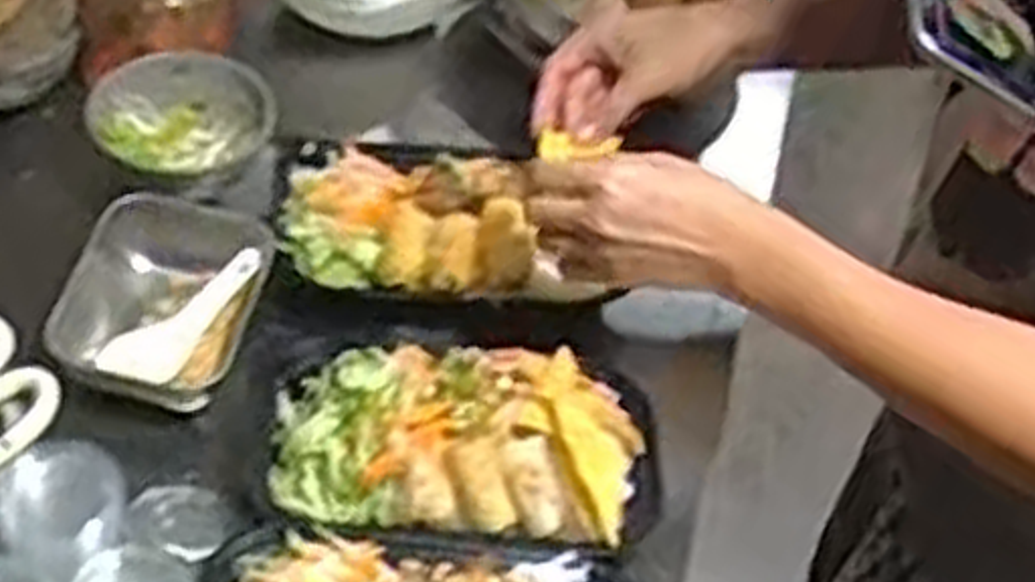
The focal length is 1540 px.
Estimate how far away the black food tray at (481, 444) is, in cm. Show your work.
Edge pixels: (271, 428), (646, 454)
Physical size ~ 20.0 cm
Size in the image = sqrt((646 - 271)**2 + (454 - 428)**2) = 376 px
Distance = focal length * physical size / size in the image = 1540 * 20.0 / 376 = 81.9 cm
